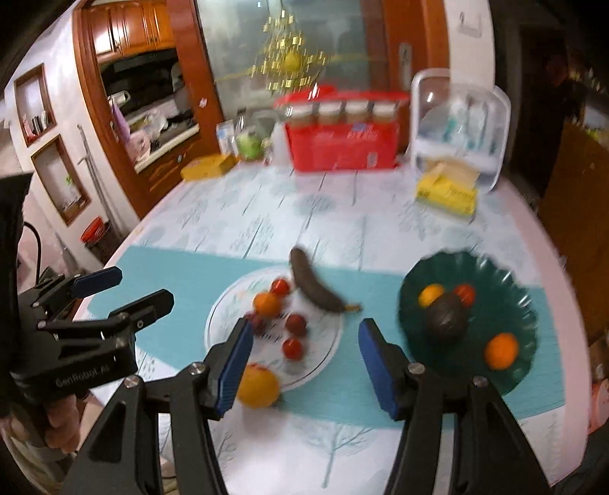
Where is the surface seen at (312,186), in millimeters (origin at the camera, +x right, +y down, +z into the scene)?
(18, -188, 563)

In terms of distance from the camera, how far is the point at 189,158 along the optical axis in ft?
5.20

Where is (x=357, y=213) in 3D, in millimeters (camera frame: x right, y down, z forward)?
(108, -100, 467)

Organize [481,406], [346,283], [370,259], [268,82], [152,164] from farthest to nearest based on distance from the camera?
[152,164] > [268,82] > [370,259] > [346,283] > [481,406]

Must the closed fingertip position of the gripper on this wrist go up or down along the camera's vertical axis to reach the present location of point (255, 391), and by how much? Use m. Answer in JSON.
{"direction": "down", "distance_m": 0.101}

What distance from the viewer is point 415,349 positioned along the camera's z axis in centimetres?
24.5

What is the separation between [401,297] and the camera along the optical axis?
292 mm

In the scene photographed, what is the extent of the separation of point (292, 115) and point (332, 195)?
22.5cm

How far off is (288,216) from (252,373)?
34.1 cm

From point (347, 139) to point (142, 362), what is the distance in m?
0.64

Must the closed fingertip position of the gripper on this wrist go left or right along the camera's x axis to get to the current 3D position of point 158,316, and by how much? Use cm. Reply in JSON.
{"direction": "left", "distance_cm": 10.5}

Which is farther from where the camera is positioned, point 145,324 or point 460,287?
point 460,287

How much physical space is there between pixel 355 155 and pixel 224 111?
1.794 feet

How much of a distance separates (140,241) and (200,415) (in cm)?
64.6

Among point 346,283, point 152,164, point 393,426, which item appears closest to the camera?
point 393,426

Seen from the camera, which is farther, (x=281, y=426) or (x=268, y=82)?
(x=268, y=82)

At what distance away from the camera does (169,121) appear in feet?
5.00

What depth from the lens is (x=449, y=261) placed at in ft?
1.06

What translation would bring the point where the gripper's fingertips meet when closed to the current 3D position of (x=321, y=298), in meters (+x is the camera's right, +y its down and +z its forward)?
(0.021, 0.012, 0.179)

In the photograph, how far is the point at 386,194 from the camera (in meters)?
0.50

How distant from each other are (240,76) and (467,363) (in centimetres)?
96.4

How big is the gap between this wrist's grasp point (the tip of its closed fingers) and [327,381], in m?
0.17

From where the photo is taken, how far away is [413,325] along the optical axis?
10.66 inches

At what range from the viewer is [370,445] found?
193 millimetres

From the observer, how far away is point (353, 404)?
231 mm

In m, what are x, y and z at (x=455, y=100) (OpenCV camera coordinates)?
(0.390, -0.420, 0.400)

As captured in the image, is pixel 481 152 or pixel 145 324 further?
pixel 481 152
